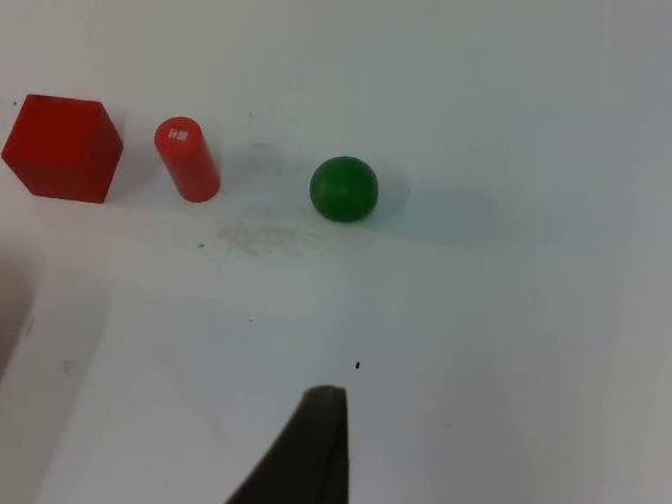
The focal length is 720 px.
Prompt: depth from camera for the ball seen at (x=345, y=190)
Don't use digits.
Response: Forty-five centimetres.

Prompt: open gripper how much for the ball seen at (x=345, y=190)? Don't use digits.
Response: Four centimetres.

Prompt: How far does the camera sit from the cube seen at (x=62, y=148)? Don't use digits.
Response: Forty-five centimetres.

